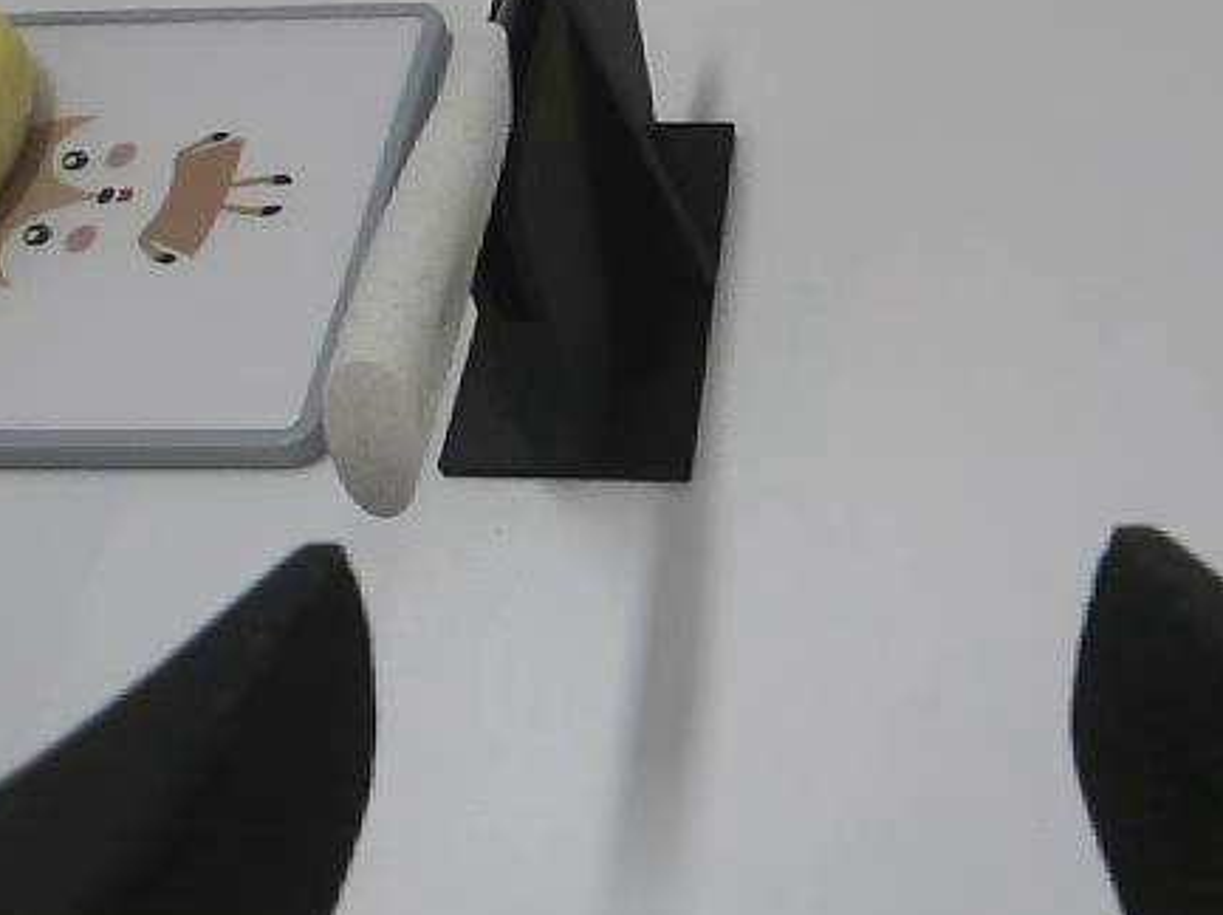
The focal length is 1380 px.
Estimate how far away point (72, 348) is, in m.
0.464
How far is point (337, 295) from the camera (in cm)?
47.1
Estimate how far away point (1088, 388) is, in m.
0.429
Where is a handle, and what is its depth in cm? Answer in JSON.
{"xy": [419, 314], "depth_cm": 27.4}
